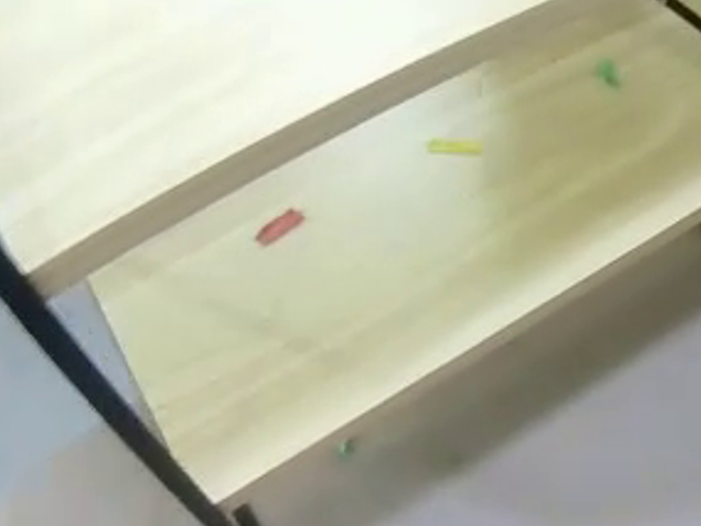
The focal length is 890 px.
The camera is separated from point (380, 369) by 17 inches.
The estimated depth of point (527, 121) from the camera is 20 inches.
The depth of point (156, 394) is 17 inches.
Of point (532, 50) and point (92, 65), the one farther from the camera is point (532, 50).
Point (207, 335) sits 18 inches from the camera.
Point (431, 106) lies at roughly 21 inches from the camera.
